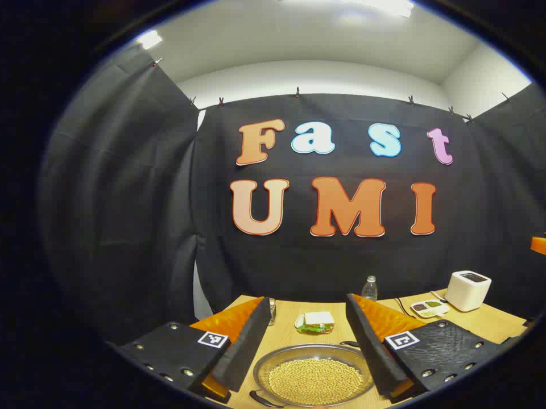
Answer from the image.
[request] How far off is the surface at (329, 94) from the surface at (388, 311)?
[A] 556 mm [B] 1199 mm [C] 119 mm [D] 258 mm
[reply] B
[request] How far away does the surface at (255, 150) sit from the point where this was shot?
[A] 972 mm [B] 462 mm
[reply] A
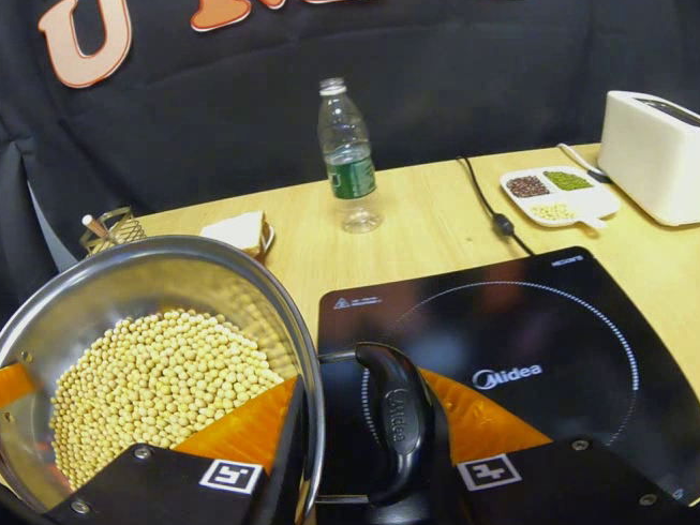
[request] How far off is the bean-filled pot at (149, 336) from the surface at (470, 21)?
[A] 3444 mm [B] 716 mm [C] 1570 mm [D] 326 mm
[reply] B
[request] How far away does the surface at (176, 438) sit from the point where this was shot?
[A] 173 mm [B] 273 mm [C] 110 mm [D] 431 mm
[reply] A
